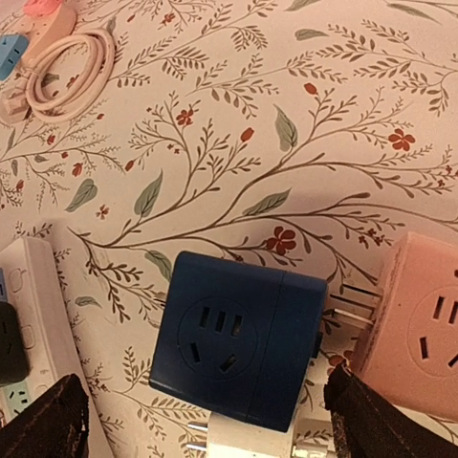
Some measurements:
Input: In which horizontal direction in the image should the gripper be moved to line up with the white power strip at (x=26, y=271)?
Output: left
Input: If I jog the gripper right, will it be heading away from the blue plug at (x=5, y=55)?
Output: yes
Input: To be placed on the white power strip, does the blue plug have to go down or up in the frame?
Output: down
